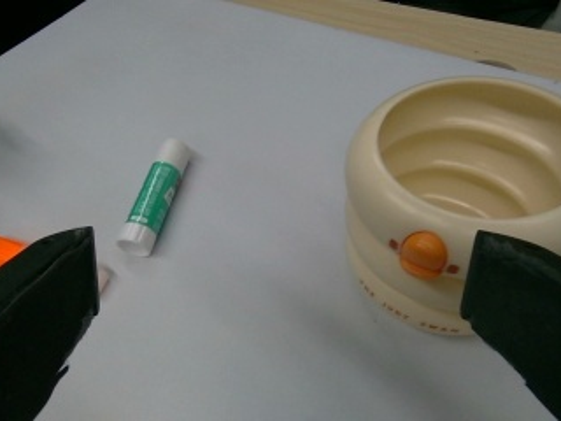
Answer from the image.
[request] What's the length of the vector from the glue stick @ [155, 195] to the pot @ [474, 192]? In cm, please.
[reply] About 20.2 cm
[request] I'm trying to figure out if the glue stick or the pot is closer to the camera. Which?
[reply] The pot
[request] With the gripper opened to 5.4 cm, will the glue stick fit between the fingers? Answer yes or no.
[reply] Yes
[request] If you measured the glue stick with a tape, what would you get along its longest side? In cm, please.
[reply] About 9.8 cm
